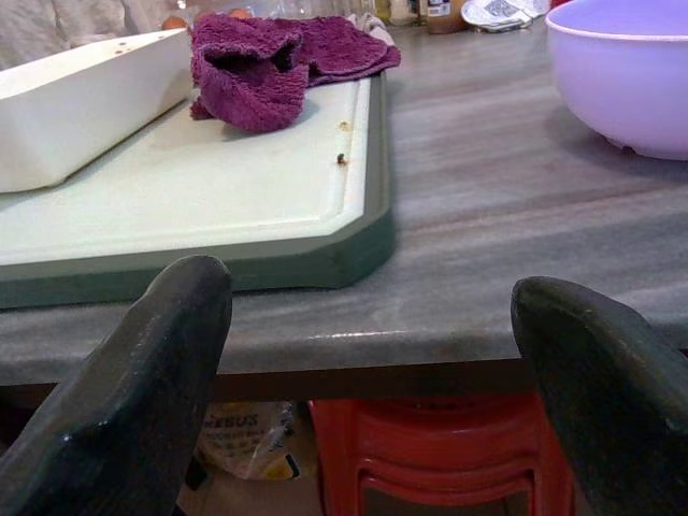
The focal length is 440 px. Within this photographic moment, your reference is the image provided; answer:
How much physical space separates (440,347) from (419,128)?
7.69 inches

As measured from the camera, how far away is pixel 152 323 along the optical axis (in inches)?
2.71

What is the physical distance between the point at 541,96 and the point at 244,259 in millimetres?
264

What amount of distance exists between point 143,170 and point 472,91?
0.256 metres

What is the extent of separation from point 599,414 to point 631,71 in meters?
0.174

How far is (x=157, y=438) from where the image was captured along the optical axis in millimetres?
64

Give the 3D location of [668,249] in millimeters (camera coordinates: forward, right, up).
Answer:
(174, 128, 5)

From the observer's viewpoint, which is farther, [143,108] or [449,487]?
[449,487]

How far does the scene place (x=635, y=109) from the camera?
19.3 centimetres

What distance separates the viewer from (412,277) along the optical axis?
0.183 metres

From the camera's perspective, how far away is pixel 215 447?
88.5 cm

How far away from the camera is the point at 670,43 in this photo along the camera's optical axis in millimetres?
169

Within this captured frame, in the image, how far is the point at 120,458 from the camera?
56 mm

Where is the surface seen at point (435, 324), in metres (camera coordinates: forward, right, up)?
(0.162, 0.033, -0.023)

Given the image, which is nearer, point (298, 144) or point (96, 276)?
point (96, 276)

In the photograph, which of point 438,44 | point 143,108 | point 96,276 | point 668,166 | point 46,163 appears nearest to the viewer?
point 96,276

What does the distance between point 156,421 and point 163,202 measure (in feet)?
0.601

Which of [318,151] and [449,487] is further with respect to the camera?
[449,487]

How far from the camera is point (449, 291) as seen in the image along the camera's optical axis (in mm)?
174

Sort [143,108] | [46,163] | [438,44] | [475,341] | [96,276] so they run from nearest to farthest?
[475,341]
[96,276]
[46,163]
[143,108]
[438,44]

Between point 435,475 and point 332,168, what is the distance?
1.268ft

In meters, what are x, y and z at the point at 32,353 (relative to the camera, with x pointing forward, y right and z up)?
(0.184, -0.132, -0.038)

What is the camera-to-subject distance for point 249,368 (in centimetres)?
17.5
